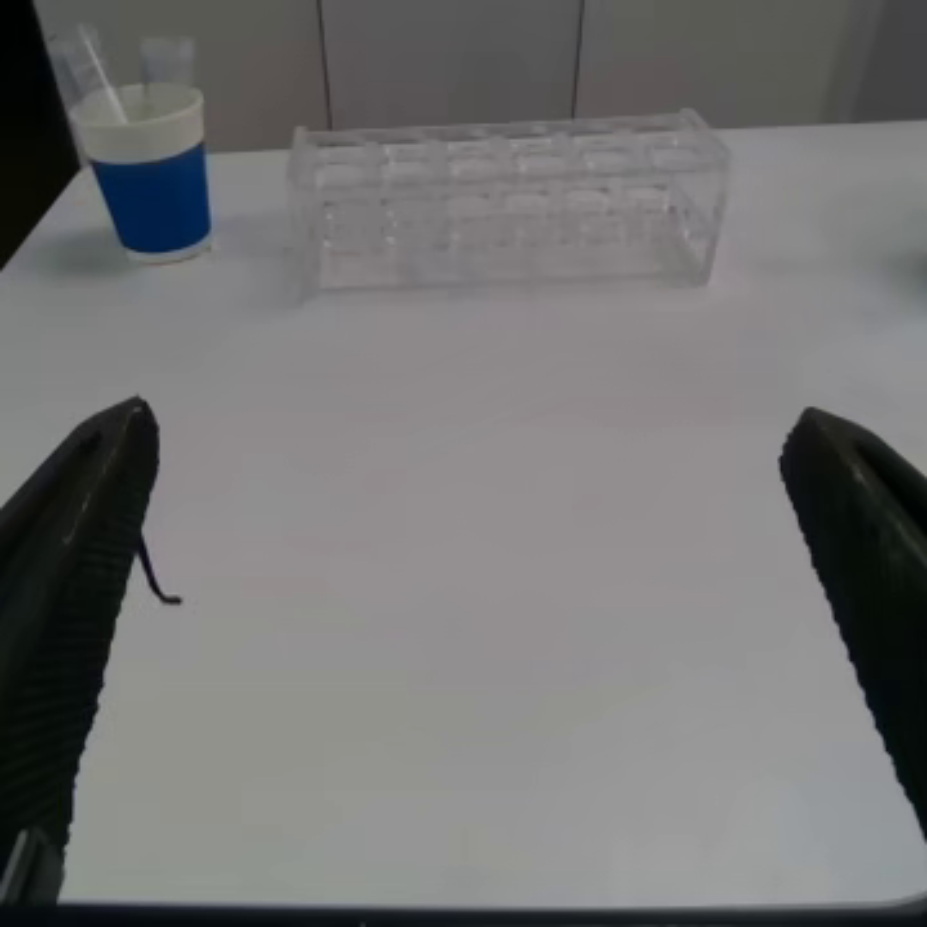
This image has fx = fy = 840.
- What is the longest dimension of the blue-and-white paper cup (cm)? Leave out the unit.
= 10.7
